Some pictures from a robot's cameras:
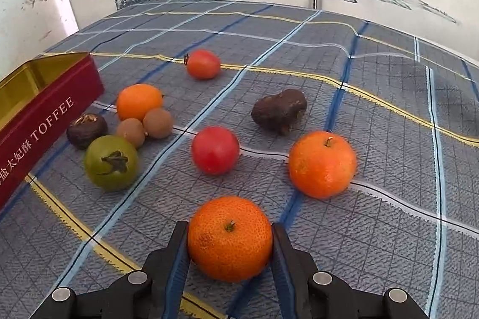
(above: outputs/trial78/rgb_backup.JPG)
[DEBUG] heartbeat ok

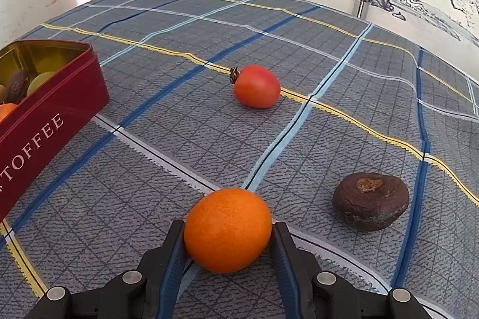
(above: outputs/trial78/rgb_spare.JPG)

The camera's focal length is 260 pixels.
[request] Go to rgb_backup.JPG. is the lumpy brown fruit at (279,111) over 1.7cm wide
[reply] Yes.
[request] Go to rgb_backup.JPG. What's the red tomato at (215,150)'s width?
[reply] Approx. 3.1cm.
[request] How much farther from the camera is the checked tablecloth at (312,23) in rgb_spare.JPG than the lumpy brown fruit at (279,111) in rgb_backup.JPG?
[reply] 15.8cm.
